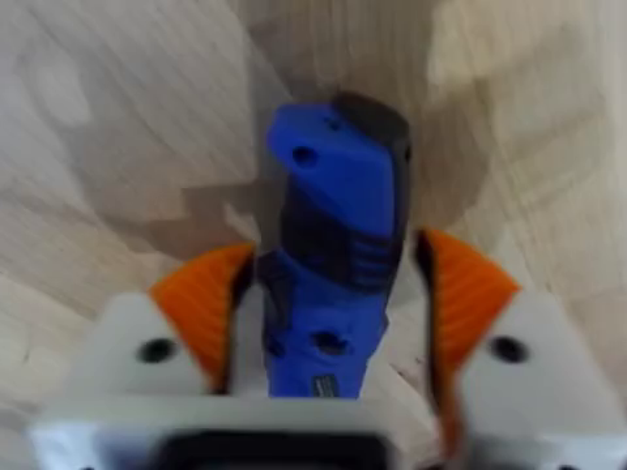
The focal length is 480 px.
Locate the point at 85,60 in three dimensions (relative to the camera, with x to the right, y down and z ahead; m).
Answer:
(-0.068, -0.052, 0.142)

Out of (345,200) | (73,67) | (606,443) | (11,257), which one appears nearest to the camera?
(606,443)

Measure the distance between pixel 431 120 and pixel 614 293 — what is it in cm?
17.5

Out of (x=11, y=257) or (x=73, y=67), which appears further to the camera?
(x=11, y=257)

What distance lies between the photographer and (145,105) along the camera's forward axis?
154 millimetres

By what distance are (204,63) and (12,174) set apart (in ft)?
0.260

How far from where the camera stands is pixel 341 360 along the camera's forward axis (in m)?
0.203

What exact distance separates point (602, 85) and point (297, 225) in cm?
12.2

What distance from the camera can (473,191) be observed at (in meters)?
0.198

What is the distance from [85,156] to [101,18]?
0.048 metres

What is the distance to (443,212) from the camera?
8.04 inches

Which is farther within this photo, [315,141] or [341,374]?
[341,374]

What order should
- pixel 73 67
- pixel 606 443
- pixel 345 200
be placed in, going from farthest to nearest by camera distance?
pixel 345 200 → pixel 73 67 → pixel 606 443

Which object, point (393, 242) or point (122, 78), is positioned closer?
point (122, 78)

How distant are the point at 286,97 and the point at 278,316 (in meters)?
0.089

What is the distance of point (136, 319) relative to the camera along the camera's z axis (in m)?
0.130

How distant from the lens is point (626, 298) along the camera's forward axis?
0.894ft

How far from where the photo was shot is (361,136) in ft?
0.543

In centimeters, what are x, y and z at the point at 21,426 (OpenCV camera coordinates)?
(-16.8, 11.1, 27.9)

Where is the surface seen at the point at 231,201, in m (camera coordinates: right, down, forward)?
(-0.032, -0.013, 0.186)

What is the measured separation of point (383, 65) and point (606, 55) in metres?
0.079

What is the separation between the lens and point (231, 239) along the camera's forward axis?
0.199 meters

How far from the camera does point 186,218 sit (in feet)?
0.618
